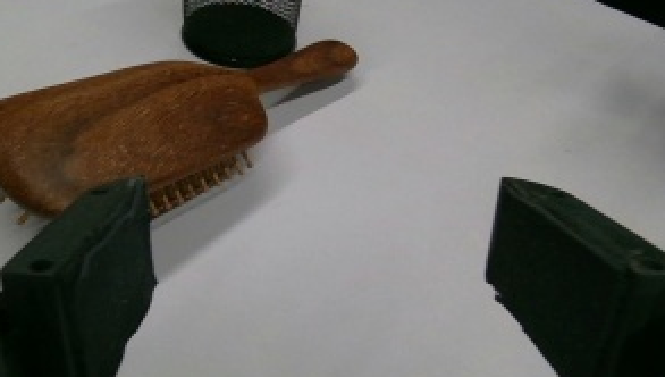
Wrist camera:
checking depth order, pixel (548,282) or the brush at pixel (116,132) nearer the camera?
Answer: pixel (548,282)
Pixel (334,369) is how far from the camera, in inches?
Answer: 7.7 in
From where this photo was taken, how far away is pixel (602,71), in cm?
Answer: 43.1 cm
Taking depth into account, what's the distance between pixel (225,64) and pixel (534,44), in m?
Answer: 0.273 m
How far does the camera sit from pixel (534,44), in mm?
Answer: 445 mm
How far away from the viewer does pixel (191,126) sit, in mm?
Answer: 219 mm
